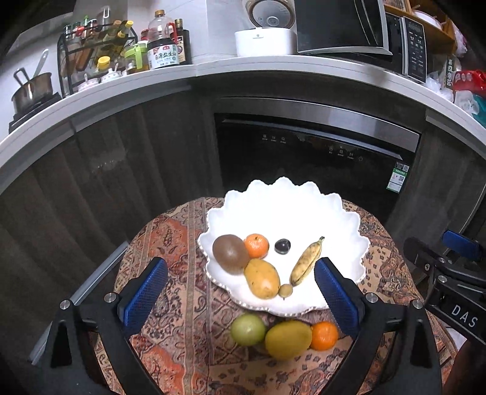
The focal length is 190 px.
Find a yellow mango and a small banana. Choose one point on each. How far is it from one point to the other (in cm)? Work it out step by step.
Yellow mango: pixel (262, 278), depth: about 25.6 cm
Small banana: pixel (306, 262), depth: about 28.0 cm
Offset across the image: about 7.6 cm
Depth offset = 28.0 - 25.6 = 2.4 cm
Total distance = sqrt(offset across the image^2 + depth offset^2) = sqrt(7.6^2 + 2.4^2) = 8.0 cm
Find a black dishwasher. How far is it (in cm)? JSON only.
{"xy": [316, 146], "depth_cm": 44.3}
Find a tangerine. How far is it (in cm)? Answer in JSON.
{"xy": [257, 245], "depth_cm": 30.6}
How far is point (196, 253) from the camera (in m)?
0.347
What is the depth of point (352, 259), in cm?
26.4
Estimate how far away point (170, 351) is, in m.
0.200
